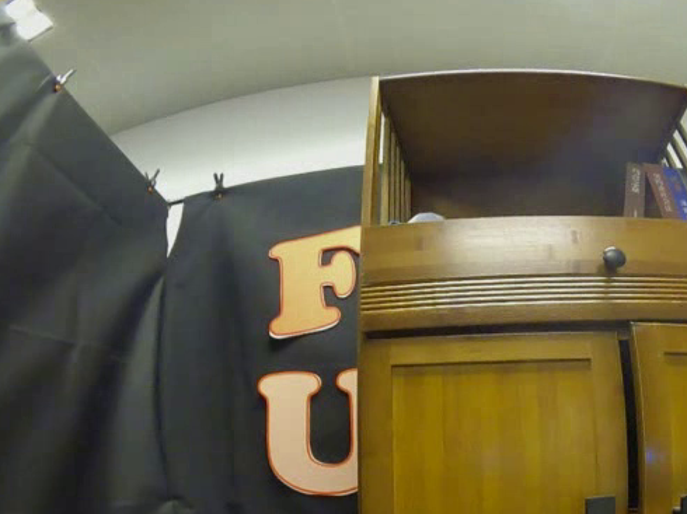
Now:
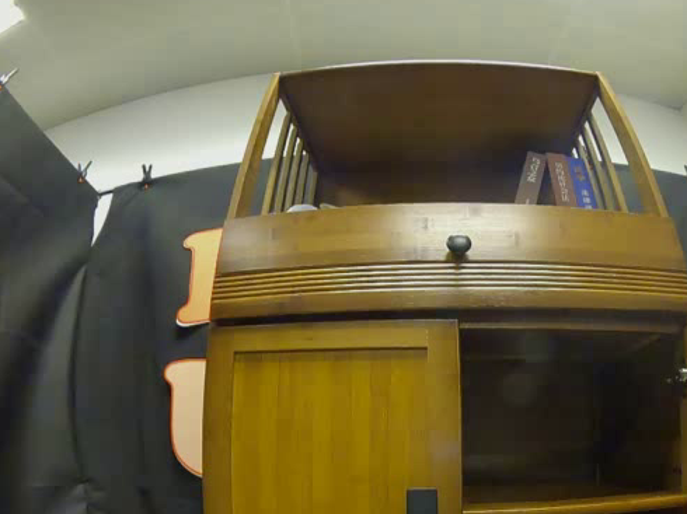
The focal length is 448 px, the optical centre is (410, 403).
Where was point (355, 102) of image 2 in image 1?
[453, 111]
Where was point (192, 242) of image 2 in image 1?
[279, 253]
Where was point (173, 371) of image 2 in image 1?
[268, 384]
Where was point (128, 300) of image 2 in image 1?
[210, 312]
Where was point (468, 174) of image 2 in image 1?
[568, 185]
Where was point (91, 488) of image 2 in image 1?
[180, 505]
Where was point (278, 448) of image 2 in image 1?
[446, 463]
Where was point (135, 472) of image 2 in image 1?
[225, 488]
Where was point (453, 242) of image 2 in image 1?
[607, 255]
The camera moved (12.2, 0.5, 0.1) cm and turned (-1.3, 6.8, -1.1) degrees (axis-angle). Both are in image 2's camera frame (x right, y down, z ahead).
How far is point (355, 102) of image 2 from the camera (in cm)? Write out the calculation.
In image 1: (453, 111)
Lens distortion: too large to triangulate
Depth ≈ 69.1 cm
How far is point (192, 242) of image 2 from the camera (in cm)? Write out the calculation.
In image 1: (279, 253)
Lens distortion: too large to triangulate
Depth ≈ 104.1 cm
